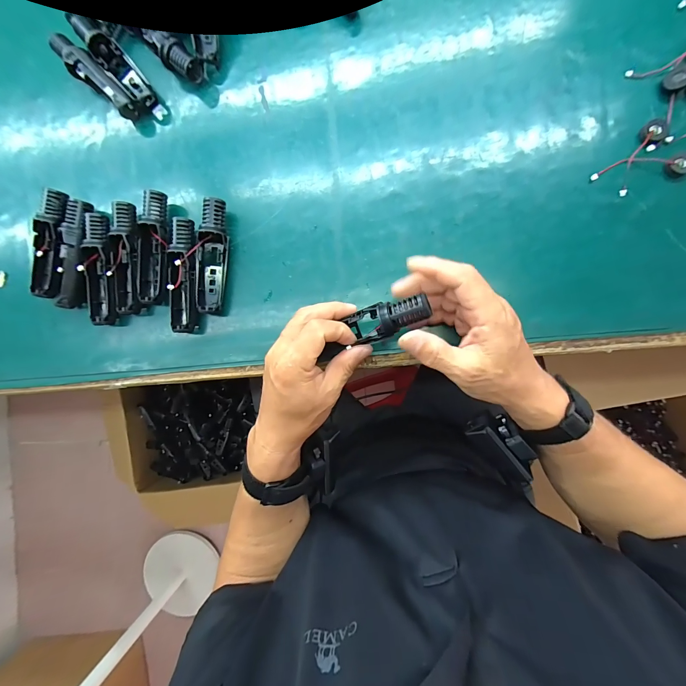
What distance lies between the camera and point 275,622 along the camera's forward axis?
235 millimetres

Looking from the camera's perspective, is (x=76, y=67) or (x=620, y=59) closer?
(x=620, y=59)

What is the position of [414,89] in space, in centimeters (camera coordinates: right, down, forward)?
(7.7, -27.0, 33.8)

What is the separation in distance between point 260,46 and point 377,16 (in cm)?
13.4

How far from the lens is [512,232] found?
1.057ft

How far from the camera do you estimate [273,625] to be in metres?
0.23

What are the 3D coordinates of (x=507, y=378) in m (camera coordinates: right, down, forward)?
(0.128, 0.027, 0.246)

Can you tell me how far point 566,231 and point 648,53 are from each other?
185 mm

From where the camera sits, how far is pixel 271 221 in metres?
0.36

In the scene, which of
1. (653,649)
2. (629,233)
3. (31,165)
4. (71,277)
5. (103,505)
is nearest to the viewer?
(653,649)

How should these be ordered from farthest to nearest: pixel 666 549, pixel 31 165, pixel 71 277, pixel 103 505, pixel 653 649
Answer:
pixel 103 505, pixel 31 165, pixel 71 277, pixel 666 549, pixel 653 649

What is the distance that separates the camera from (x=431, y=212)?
1.094ft

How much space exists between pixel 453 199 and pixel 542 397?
212 millimetres

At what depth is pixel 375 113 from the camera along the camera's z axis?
1.127 ft

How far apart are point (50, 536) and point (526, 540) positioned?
1.83m

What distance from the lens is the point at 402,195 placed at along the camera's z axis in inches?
13.29

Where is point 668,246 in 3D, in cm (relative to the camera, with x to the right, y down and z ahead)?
(31.3, -9.2, 30.5)

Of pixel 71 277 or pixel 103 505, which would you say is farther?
pixel 103 505

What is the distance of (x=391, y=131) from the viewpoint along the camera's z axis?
1.120 feet

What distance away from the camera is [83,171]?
38.7cm

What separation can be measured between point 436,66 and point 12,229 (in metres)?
0.54

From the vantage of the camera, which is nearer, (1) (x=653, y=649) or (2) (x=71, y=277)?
(1) (x=653, y=649)

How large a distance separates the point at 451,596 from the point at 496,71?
0.47m
